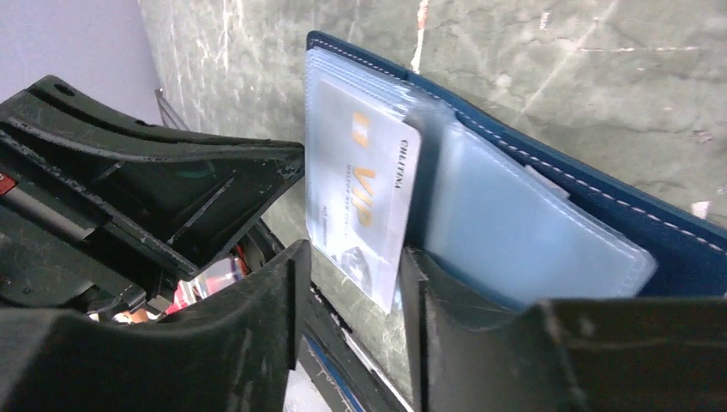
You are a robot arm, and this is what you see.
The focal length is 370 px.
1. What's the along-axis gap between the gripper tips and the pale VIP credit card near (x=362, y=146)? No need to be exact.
0.02 meters
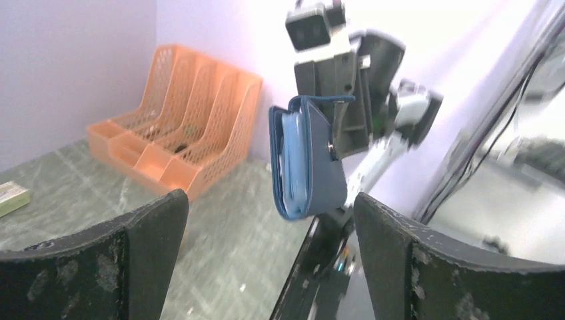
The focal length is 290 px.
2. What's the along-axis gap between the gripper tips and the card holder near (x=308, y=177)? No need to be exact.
0.02 meters
